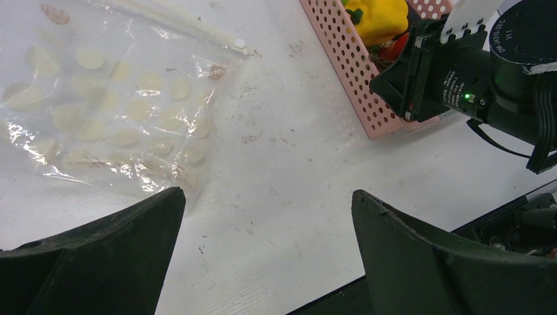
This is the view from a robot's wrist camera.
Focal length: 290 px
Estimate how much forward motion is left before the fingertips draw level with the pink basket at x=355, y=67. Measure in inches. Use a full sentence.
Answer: In the pointing direction, the distance still to close between the jaws and the pink basket at x=355, y=67 is 11.0 in.
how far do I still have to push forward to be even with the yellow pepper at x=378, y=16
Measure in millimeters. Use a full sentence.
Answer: In the pointing direction, the distance still to close between the jaws and the yellow pepper at x=378, y=16 is 299 mm.
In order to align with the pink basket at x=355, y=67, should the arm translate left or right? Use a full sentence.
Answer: To grasp the pink basket at x=355, y=67, the jaws have to slide right.
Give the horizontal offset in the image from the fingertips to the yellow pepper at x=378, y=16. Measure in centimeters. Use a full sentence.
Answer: The lateral shift required before the jaws line up with the yellow pepper at x=378, y=16 is 13.3 cm right.
